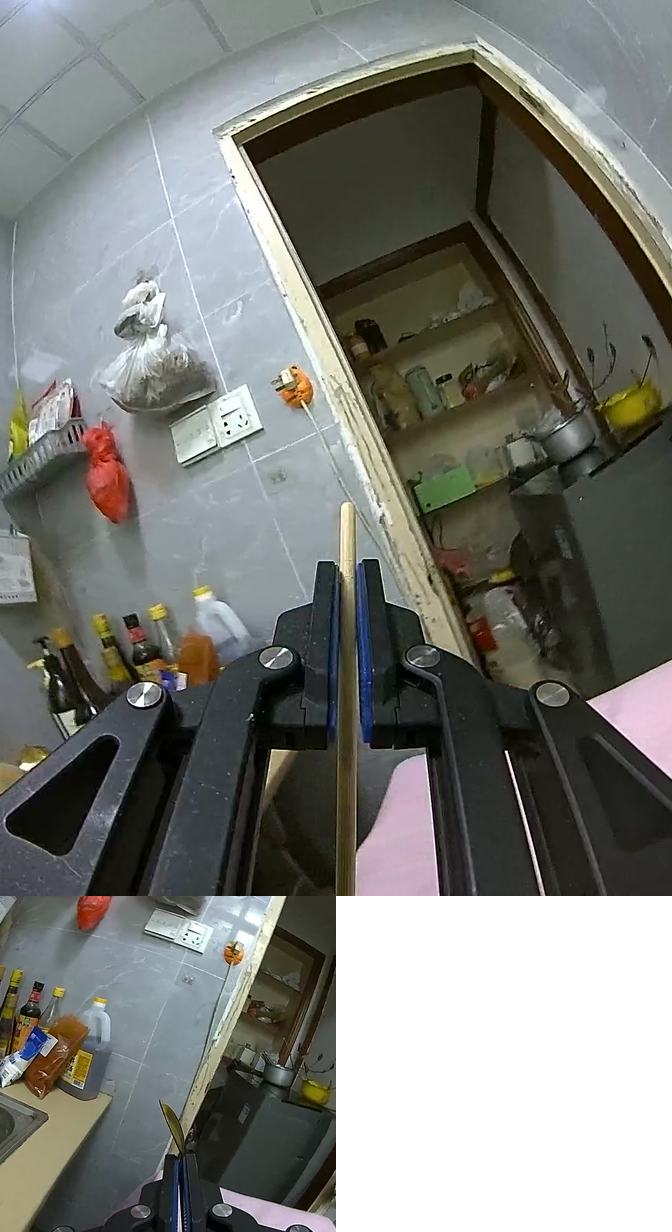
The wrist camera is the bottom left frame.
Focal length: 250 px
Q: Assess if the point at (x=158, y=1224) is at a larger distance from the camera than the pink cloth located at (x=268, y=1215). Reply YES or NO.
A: NO
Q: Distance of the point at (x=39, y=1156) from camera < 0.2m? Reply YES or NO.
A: NO
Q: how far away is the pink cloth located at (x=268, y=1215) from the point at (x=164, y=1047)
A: My estimate is 49.0cm.
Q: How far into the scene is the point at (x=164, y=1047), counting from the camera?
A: Approximately 68.4cm.
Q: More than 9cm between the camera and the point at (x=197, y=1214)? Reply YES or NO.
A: NO
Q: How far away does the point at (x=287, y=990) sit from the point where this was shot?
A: It's about 192.8cm away.
